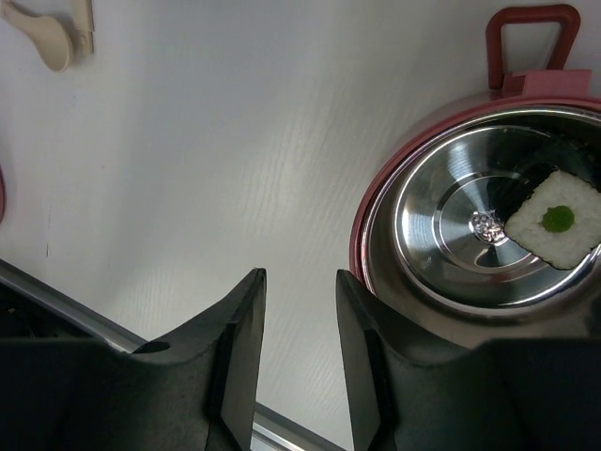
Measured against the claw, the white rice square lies right.
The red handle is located 0.173 m from the end effector's fingertips.
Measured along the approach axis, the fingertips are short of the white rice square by 0.028 m.
